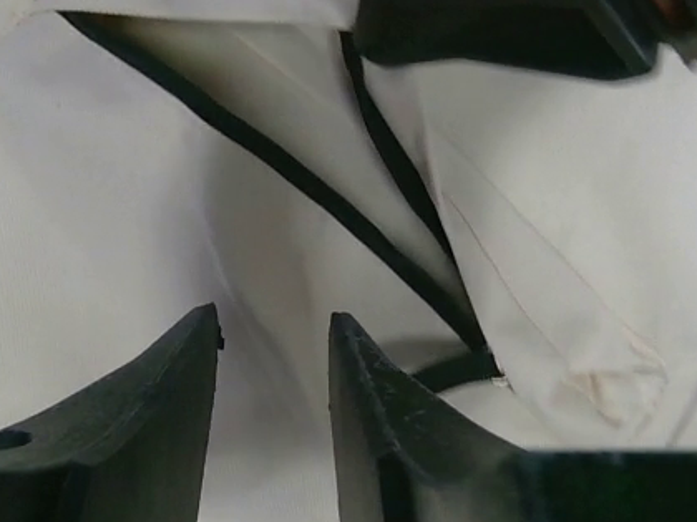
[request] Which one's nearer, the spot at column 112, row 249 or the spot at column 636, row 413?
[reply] That would be the spot at column 112, row 249.
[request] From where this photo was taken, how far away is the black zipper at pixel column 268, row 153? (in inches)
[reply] 7.1 in.
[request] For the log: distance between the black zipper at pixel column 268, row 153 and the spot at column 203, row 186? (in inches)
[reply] Looks like 0.8 in.
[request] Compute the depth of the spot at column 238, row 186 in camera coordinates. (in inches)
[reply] Approximately 6.9 in.
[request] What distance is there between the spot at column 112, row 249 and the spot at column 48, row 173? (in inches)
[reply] That's roughly 1.0 in.
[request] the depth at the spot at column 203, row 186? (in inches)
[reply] Roughly 6.8 in.
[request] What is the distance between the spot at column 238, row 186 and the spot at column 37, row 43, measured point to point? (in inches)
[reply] Best guess: 2.5 in.
